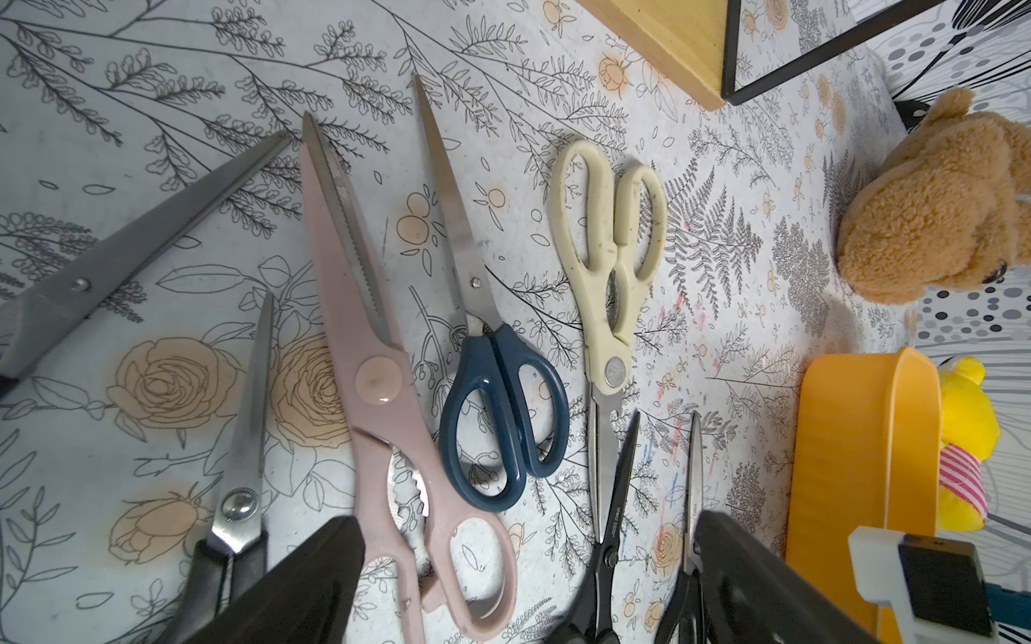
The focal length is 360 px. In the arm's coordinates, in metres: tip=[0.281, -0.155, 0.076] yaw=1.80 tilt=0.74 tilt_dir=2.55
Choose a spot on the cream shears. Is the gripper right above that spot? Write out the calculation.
Cream shears: at (608, 266)
Going straight down, the gripper lands at: (446, 467)
Offset right in the picture ≈ 0.090 m
Offset up in the picture ≈ 0.079 m
Picture right, in the arm's axes = (cos(yaw), sin(yaw)) = (cos(1.80), sin(1.80)) = (-0.227, 0.974)
Picture up, in the arm's axes = (-sin(yaw), cos(yaw)) = (-0.974, -0.227)
Move = offset right * picture right + offset up * picture up = 0.090 * (-0.227, 0.974) + 0.079 * (-0.974, -0.227) = (-0.097, 0.070) m
New position = tip + move = (0.281, -0.155) + (-0.097, 0.070) = (0.184, -0.085) m
Length of the move = sqrt((-0.097)^2 + 0.070^2) = 0.120 m
Lined up (within 0.02 m)? 0.120 >= 0.02, so no
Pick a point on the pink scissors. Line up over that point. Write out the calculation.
Pink scissors: at (374, 379)
Going straight down, the gripper lands at: (446, 467)
Offset right in the picture ≈ -0.024 m
Offset up in the picture ≈ 0.032 m
Picture right, in the arm's axes = (cos(yaw), sin(yaw)) = (cos(1.80), sin(1.80)) = (-0.227, 0.974)
Picture up, in the arm's axes = (-sin(yaw), cos(yaw)) = (-0.974, -0.227)
Move = offset right * picture right + offset up * picture up = -0.024 * (-0.227, 0.974) + 0.032 * (-0.974, -0.227) = (-0.026, -0.031) m
New position = tip + move = (0.281, -0.155) + (-0.026, -0.031) = (0.255, -0.186) m
Length of the move = sqrt((-0.026)^2 + (-0.031)^2) = 0.040 m
Lined up before moving (within 0.02 m)? 0.040 >= 0.02, so no
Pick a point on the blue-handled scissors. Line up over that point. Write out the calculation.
Blue-handled scissors: at (503, 425)
Going straight down, the gripper lands at: (446, 467)
Offset right in the picture ≈ 0.026 m
Offset up in the picture ≈ 0.010 m
Picture right, in the arm's axes = (cos(yaw), sin(yaw)) = (cos(1.80), sin(1.80)) = (-0.227, 0.974)
Picture up, in the arm's axes = (-sin(yaw), cos(yaw)) = (-0.974, -0.227)
Move = offset right * picture right + offset up * picture up = 0.026 * (-0.227, 0.974) + 0.010 * (-0.974, -0.227) = (-0.016, 0.023) m
New position = tip + move = (0.281, -0.155) + (-0.016, 0.023) = (0.265, -0.132) m
Length of the move = sqrt((-0.016)^2 + 0.023^2) = 0.028 m
Lined up before moving (within 0.02 m)? 0.028 >= 0.02, so no
